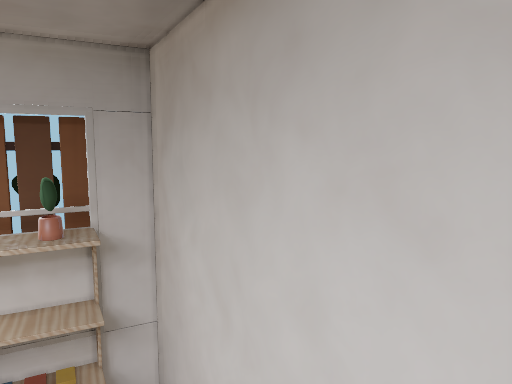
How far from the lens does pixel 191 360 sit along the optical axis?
2.15 meters

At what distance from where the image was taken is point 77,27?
2110 millimetres

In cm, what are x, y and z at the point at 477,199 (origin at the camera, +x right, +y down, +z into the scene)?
(37.2, 1.3, 65.1)

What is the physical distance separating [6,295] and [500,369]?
261.4 centimetres

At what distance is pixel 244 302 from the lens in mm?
1494

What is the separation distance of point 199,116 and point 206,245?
23.92 inches

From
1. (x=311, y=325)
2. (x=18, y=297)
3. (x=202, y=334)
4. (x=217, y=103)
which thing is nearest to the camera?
(x=311, y=325)

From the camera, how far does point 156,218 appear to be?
2.70 metres

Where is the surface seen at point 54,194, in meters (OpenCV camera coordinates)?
(-1.150, 0.014, 2.215)

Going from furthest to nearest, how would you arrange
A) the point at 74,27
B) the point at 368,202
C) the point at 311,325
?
1. the point at 74,27
2. the point at 311,325
3. the point at 368,202

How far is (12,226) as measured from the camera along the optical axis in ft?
8.64

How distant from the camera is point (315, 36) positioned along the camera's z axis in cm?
101.2

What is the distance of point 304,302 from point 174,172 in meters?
1.34

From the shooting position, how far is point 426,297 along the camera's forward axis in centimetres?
75.3

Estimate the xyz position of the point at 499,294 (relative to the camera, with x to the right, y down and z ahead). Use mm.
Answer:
(394, 166, 628)

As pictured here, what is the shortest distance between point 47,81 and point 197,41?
113.1 centimetres

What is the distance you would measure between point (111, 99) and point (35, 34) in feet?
1.76

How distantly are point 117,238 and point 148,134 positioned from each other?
73.9cm

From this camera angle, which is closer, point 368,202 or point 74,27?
point 368,202

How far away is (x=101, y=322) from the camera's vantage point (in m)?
2.29

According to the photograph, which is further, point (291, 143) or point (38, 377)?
point (38, 377)

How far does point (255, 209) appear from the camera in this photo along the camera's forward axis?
136.9cm

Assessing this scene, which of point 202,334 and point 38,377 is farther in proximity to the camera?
point 38,377
